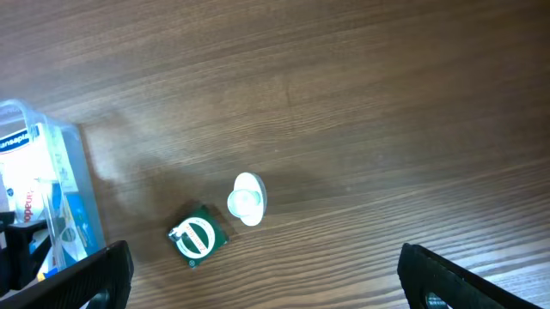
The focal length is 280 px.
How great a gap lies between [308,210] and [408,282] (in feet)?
1.053

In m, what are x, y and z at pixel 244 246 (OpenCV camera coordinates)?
(-0.041, 0.137, 0.409)

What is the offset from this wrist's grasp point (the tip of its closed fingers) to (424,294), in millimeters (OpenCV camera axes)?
(45, 7, -13)

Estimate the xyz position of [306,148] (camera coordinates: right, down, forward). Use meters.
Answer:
(0.050, -0.007, 0.415)

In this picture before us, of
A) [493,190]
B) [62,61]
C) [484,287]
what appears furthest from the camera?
[62,61]

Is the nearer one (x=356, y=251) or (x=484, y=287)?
(x=484, y=287)

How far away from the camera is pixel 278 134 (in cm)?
41.9

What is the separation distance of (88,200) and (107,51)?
0.781 feet

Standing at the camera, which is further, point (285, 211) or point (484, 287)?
point (285, 211)

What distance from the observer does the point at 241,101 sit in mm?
427

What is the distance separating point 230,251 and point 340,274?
16.3cm

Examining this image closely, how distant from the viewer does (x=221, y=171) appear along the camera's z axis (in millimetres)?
420

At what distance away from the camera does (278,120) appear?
1.381 feet

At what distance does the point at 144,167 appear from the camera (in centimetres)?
42.6

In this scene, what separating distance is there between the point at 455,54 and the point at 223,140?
372 millimetres

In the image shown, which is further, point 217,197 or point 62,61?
point 62,61

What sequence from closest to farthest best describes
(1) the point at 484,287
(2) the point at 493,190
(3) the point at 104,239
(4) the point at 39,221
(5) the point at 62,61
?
(1) the point at 484,287 < (4) the point at 39,221 < (2) the point at 493,190 < (3) the point at 104,239 < (5) the point at 62,61

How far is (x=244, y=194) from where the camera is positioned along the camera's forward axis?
0.981ft

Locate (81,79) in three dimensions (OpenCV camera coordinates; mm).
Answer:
(-307, -119, 444)

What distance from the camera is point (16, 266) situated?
0.937 ft

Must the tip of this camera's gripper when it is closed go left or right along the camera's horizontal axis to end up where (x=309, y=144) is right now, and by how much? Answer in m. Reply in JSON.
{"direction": "right", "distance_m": 0.056}

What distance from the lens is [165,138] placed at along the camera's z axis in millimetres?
428

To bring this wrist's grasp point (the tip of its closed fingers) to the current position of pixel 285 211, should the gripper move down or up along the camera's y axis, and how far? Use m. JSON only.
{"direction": "down", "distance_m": 0.050}

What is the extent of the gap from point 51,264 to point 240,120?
319mm

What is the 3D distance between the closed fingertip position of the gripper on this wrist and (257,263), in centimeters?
33.7

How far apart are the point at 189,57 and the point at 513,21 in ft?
1.617

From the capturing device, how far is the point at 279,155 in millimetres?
417
